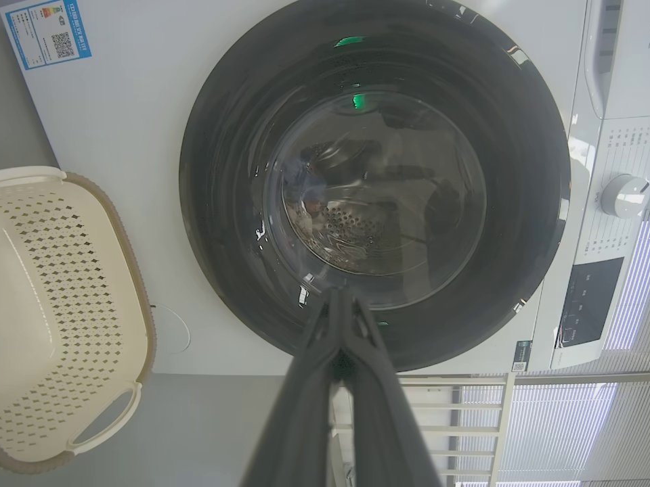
How do point (197, 51) and point (393, 40) compare, which is closer to the camera?
point (393, 40)

What distance separates point (196, 316) from the camera, in cm? Leave out the unit.
58.4

Quick one: depth of point (437, 274), in cm? Leave out the unit.
44.5

What's the range from the camera to point (443, 289), in cm? Leave out the unit.
44.1

Please estimate how far point (197, 51) lies from point (313, 138). Measure in cm. Leave out the unit.
17.0

Tell me the distance from the viewpoint to point (313, 138). Measure in cm. Leave out the unit.
40.2

How far does point (437, 274) sit from point (393, 40), in cm? Leave out the unit.
28.9

